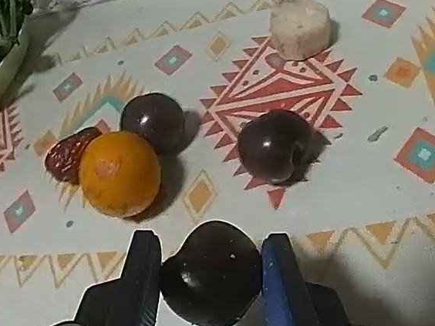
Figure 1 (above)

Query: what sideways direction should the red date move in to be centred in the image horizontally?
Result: right
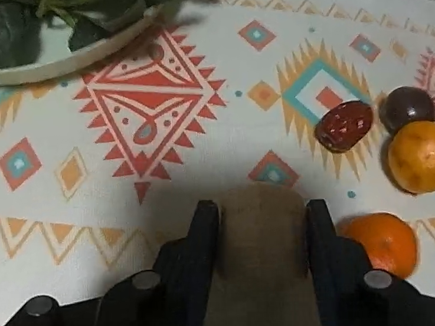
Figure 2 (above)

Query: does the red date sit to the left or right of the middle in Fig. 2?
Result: right
